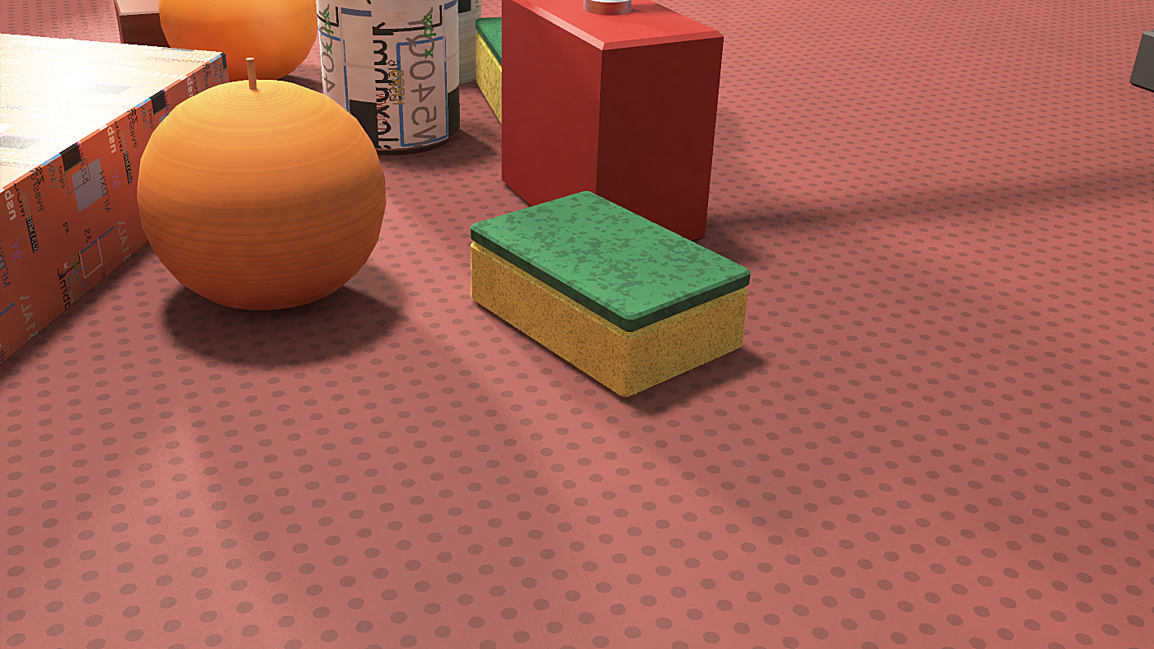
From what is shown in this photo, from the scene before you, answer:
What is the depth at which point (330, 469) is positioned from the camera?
32.9 cm

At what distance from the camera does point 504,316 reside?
0.405 m

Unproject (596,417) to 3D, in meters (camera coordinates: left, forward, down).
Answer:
(-0.006, 0.357, 0.029)

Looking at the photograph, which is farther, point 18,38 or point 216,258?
point 18,38

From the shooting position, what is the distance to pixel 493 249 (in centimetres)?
39.7

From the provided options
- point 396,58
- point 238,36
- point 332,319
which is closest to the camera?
point 332,319

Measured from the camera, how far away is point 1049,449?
0.350 m

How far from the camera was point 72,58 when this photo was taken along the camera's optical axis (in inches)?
19.16

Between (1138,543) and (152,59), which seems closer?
(1138,543)

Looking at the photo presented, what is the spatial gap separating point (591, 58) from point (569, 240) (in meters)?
0.072

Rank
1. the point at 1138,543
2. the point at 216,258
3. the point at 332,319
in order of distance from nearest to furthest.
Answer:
the point at 1138,543
the point at 216,258
the point at 332,319

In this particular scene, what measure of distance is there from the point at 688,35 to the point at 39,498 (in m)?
0.270

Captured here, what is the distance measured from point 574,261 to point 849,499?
0.120m

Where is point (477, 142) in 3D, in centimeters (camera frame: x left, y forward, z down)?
(4.9, 56.7, -9.1)

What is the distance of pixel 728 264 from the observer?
1.259 feet

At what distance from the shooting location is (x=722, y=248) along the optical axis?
0.468 metres

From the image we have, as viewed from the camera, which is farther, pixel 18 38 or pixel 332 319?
pixel 18 38

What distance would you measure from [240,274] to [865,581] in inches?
8.54

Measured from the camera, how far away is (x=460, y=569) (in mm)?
294

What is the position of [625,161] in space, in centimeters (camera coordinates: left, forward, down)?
(-1.8, 43.7, -6.3)

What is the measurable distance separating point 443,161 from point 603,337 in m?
0.212

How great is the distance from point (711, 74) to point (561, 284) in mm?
120

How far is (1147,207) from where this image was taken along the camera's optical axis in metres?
0.521
